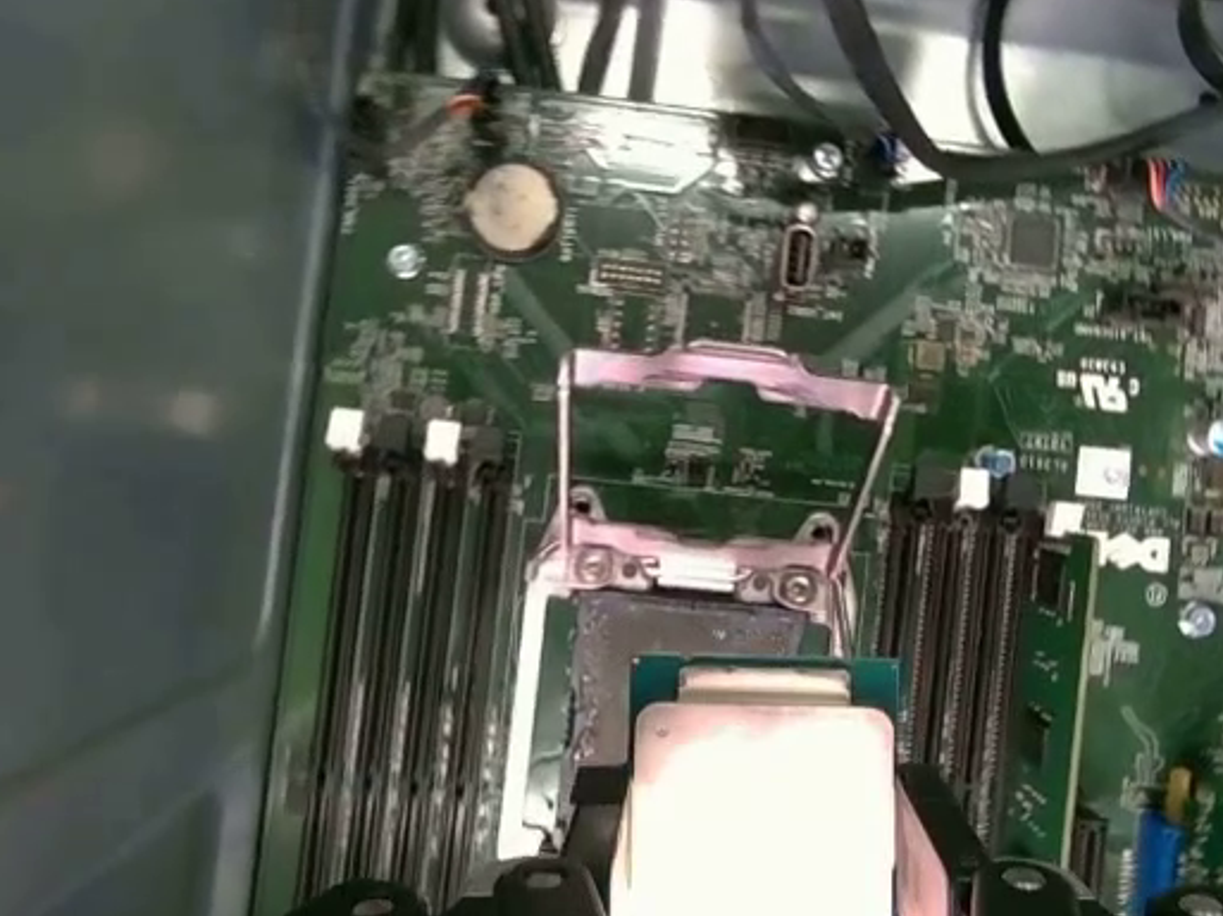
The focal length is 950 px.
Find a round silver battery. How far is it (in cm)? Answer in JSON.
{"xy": [516, 201], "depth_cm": 21.3}
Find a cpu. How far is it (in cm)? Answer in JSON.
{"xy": [761, 817], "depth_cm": 14.7}
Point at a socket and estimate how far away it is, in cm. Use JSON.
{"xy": [590, 673], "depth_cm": 21.3}
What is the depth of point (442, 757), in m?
0.21
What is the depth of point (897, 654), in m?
0.22
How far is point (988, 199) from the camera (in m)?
0.23
